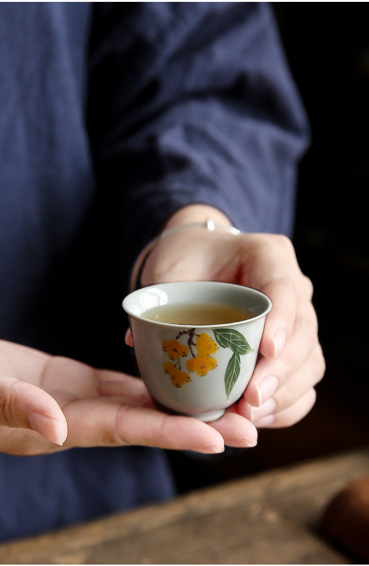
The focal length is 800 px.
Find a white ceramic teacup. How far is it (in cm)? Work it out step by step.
Location: (194, 347)
Edge pixels: (184, 282), (210, 420)
Span in the image = sqrt((210 - 184)^2 + (420 - 282)^2) = 140 px
Real span: about 6.0 cm
Depth = focal length * real span / span in the image = 800 * 6.0 / 140 = 34.3 cm
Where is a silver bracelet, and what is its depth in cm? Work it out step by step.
Location: (167, 232)
Edge pixels: (131, 275), (232, 226)
Span in the image = sqrt((232 - 131)^2 + (275 - 226)^2) = 112 px
Real span: about 6.1 cm
Depth = focal length * real span / span in the image = 800 * 6.1 / 112 = 43.6 cm
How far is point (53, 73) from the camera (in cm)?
46.3
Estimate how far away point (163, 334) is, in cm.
32.9
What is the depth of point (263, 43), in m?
0.53
